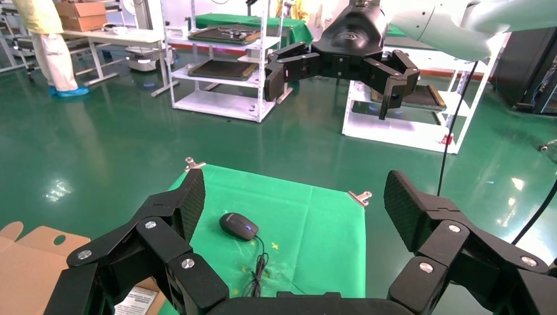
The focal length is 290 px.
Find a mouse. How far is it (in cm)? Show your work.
Position in the image: (236, 224)
Edge pixels: (222, 216), (253, 236)
Size in pixels = √((253 - 222)² + (236 - 216)²) = 37 px
Actual size ≈ 9.6 cm
Depth = focal length · actual size / size in pixels = 290 · 9.6 / 37 = 75.2 cm
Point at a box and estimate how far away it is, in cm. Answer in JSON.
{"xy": [84, 14], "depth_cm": 275.3}
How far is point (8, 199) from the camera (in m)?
1.675
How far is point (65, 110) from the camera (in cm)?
264.0
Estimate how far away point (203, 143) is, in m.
2.294
